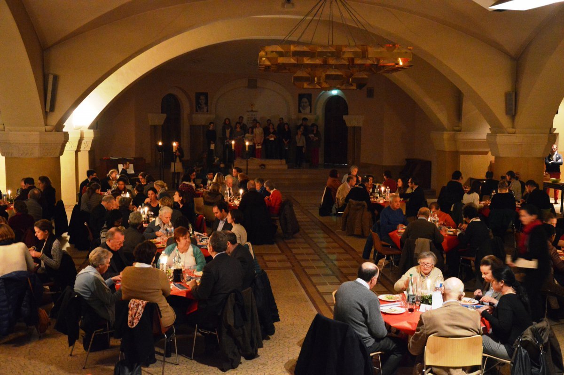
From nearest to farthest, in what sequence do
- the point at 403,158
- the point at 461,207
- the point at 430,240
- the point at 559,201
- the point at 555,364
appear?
the point at 555,364
the point at 430,240
the point at 461,207
the point at 559,201
the point at 403,158

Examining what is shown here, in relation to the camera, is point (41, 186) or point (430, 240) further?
point (41, 186)

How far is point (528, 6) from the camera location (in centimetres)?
541

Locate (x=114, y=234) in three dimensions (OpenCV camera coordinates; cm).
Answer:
(-175, 49, 654)

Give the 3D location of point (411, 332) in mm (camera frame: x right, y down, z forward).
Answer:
(1067, 1196, 5176)

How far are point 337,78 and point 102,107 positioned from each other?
8.71 m

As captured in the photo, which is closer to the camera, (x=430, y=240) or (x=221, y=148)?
(x=430, y=240)

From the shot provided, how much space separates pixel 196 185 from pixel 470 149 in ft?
24.7

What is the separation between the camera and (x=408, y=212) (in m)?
11.9

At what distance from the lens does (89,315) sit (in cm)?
582

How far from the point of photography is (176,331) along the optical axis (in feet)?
22.1

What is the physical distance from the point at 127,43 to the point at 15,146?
2.87m

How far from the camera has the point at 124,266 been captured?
6758 mm

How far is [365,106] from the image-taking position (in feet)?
70.9

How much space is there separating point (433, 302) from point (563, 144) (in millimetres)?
15222

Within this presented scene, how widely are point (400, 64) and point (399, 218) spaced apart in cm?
228

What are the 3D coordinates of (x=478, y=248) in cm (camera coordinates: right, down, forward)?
(244, 76, 777)

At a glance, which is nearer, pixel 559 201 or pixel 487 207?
pixel 487 207

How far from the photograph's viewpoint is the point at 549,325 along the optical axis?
5004 mm

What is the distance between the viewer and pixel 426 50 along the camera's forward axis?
42.0ft

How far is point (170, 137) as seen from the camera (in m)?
23.0

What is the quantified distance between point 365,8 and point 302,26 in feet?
7.12

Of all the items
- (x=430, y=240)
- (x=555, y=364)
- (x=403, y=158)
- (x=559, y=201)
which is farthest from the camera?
(x=403, y=158)
